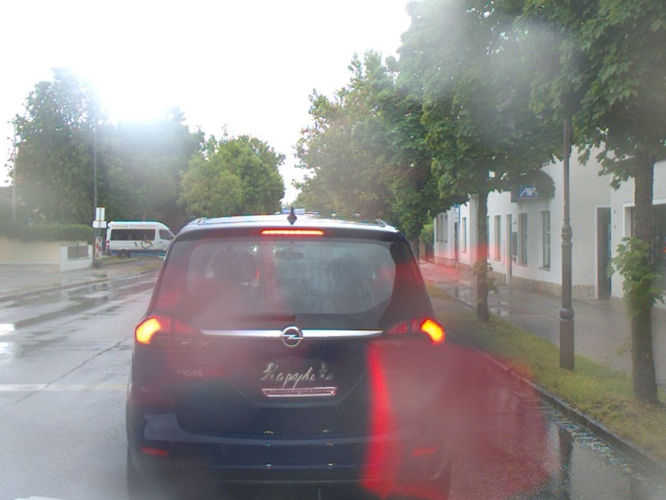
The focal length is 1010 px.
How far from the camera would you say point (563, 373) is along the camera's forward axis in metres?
10.7

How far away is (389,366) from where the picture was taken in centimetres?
505

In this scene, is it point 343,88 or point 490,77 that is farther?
point 343,88

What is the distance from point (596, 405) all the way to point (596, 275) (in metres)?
18.3

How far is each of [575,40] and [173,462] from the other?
6.46 metres

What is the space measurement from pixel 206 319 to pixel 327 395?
695 mm

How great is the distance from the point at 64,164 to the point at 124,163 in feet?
13.3

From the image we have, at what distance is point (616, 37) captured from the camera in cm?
789

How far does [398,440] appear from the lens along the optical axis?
4.98m

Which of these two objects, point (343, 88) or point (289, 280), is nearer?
point (289, 280)

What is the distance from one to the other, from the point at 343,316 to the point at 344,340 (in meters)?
0.12

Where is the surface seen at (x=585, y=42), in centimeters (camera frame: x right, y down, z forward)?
(206, -161, 821)

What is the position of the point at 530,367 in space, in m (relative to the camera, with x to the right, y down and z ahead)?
(2.21, 1.25, 11.30)

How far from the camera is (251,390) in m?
5.03

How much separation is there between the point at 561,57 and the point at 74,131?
178 ft

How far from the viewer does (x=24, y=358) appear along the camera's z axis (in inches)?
522

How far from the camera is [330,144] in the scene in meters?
55.9

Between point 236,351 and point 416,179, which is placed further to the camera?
point 416,179

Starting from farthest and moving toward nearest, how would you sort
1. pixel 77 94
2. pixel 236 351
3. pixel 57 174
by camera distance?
1. pixel 77 94
2. pixel 57 174
3. pixel 236 351

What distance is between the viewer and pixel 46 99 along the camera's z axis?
2334 inches

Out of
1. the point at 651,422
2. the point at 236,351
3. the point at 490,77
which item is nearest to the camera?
the point at 236,351

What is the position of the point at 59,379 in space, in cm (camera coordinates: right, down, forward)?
(-307, 138, 1136)

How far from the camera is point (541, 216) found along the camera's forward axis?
1183 inches
